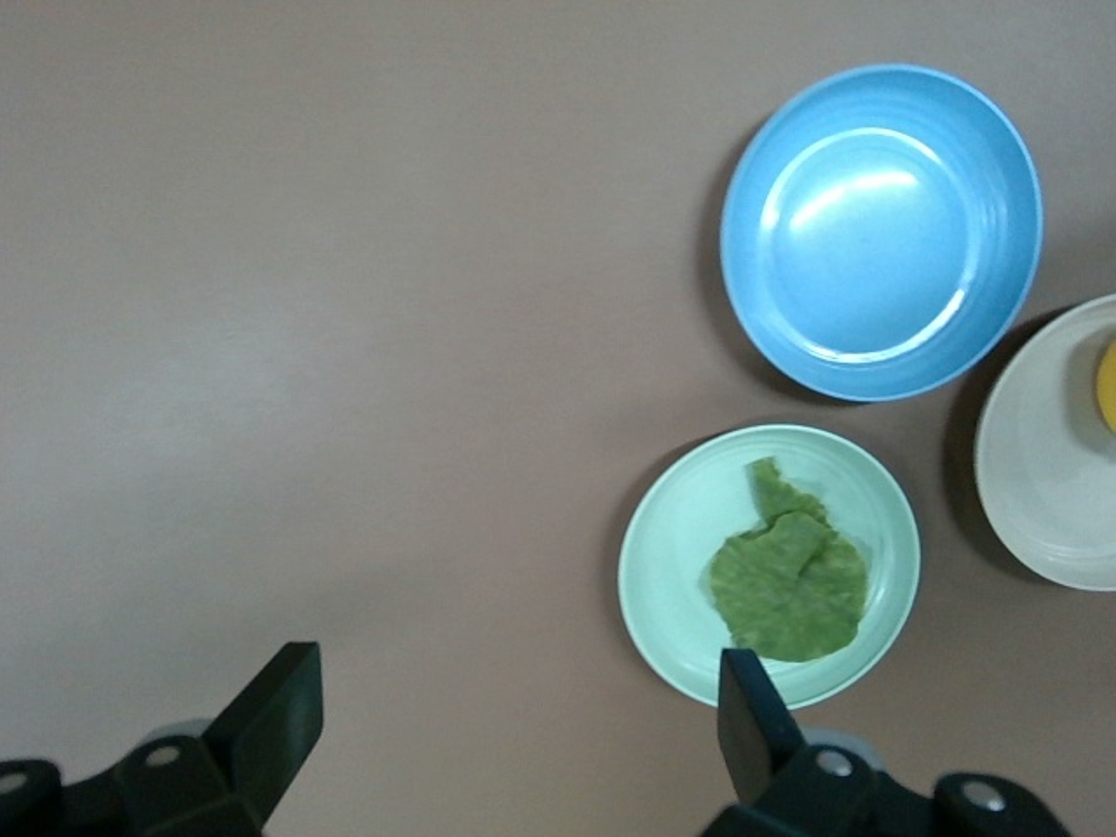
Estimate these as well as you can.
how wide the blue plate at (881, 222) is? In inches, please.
About 7.8 inches across.
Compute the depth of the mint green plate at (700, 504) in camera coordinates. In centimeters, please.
I'd say 45.3 centimeters.
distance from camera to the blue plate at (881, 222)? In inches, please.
The depth is 16.8 inches.
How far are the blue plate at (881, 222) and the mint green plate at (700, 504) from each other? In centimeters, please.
I get 21.4 centimeters.
